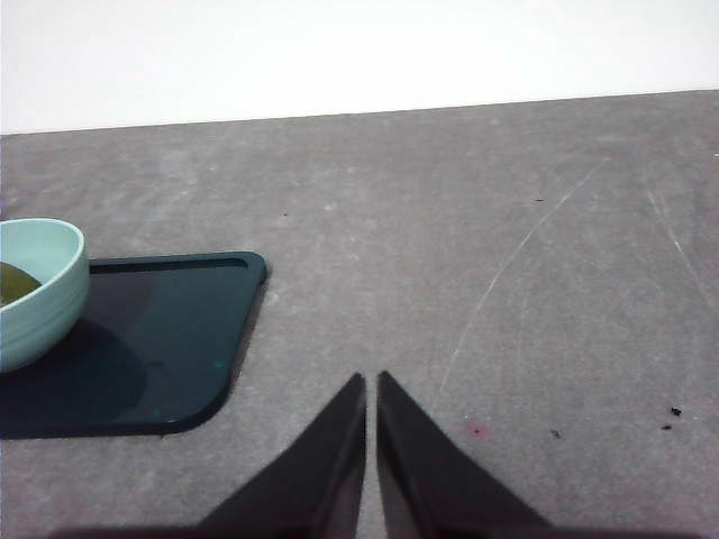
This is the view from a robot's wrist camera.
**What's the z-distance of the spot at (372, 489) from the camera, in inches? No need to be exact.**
Roughly 9 in

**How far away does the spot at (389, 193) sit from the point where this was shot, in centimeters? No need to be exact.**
Roughly 47 cm

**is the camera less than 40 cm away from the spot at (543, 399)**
Yes

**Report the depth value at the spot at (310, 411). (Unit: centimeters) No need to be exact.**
Roughly 26 cm

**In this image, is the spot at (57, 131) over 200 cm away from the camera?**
No

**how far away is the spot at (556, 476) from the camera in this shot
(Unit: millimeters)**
Roughly 223 mm

